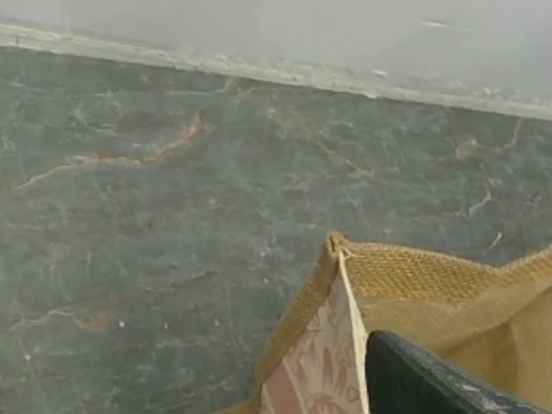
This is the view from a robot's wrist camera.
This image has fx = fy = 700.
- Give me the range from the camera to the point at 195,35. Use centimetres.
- The camera is 65 centimetres from the point at 195,35.
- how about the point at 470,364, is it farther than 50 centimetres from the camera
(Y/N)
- N
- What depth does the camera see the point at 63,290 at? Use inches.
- 20 inches, roughly.
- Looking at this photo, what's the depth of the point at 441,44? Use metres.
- Around 0.69 metres.
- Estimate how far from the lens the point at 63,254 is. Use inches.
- Looks like 21 inches.
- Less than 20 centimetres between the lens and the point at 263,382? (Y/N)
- N
